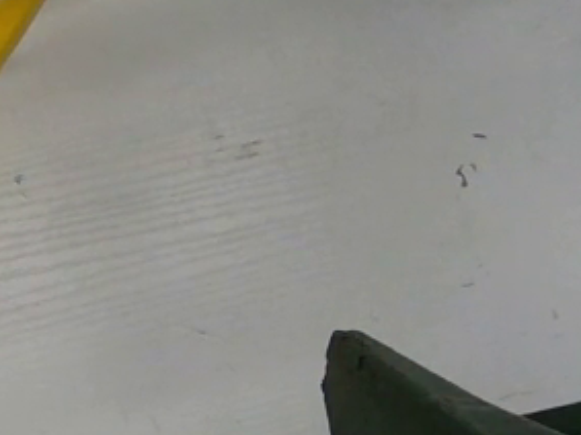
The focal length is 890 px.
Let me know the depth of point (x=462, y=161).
The image puts point (x=462, y=161) at a depth of 360mm.
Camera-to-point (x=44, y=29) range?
The estimated depth of point (x=44, y=29) from the camera is 309mm.
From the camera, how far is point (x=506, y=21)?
Looking through the camera, point (x=506, y=21) is about 349mm away.
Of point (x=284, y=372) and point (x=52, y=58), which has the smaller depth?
Of point (x=284, y=372) and point (x=52, y=58), the lower depth value goes to point (x=52, y=58).
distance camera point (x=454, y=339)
The distance between the lens and point (x=454, y=339) is 380mm.
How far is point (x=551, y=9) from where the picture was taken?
The z-distance from the camera to point (x=551, y=9) is 352mm.
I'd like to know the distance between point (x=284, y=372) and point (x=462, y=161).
The segment joining point (x=284, y=372) and point (x=462, y=161) has a length of 107mm.
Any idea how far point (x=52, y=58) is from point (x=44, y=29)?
distance from point (x=52, y=58) to point (x=44, y=29) is roughly 11mm
